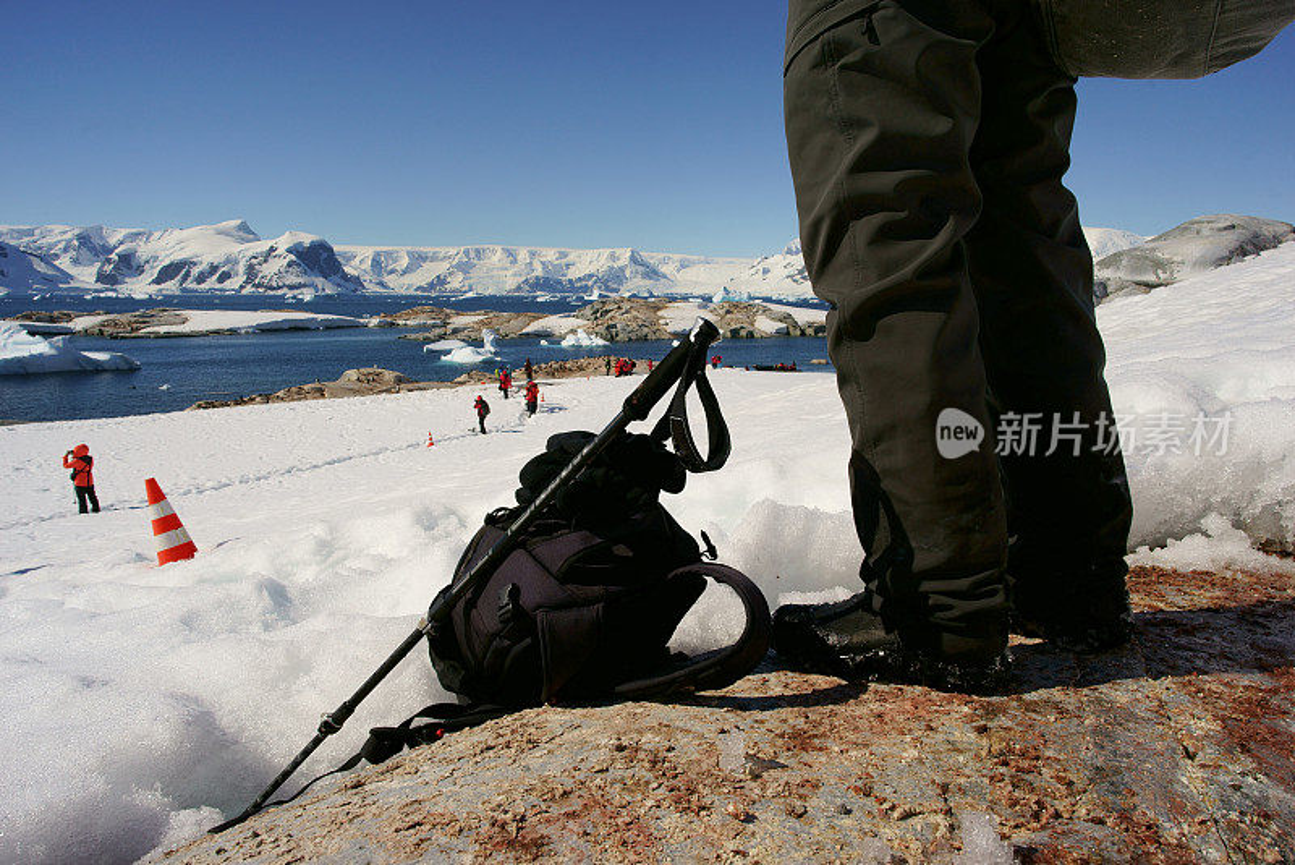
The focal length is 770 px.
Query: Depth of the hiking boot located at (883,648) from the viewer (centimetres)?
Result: Roughly 93.6 cm
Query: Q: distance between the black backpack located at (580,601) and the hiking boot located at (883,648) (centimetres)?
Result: Roughly 37.5 cm
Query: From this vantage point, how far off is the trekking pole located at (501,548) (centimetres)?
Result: Roughly 100.4 cm
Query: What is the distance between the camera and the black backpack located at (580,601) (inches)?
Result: Roughly 38.4 in
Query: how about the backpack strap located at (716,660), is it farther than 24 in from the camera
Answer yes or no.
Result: Yes
